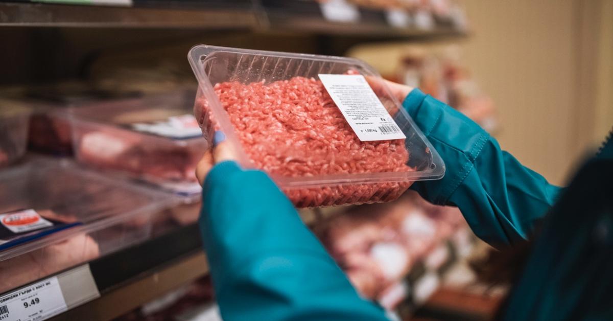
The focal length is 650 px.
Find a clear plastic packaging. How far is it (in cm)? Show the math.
Position in the image: (298, 153)
Opposite edges: (188, 58), (440, 177)
Span in the image = sqrt((440 - 188)^2 + (177 - 58)^2) = 279 px
Actual span: about 22.6 cm
Distance from the camera = focal length * actual span / span in the image = 650 * 22.6 / 279 = 52.7 cm
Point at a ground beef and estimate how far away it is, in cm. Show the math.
Position in the image: (308, 139)
Opposite edges: (214, 89), (402, 191)
Span in the image = sqrt((402 - 214)^2 + (191 - 89)^2) = 214 px
Actual span: about 17.1 cm
Distance from the camera = focal length * actual span / span in the image = 650 * 17.1 / 214 = 51.9 cm
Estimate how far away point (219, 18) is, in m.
0.746
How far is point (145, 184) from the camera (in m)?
0.745
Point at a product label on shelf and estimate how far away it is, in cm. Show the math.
Position in the image: (361, 107)
Opposite edges: (329, 74), (392, 138)
Span in the image = sqrt((392 - 329)^2 + (138 - 74)^2) = 90 px
Actual span: about 7.8 cm
Distance from the camera = focal length * actual span / span in the image = 650 * 7.8 / 90 = 56.3 cm
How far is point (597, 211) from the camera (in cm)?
37.0
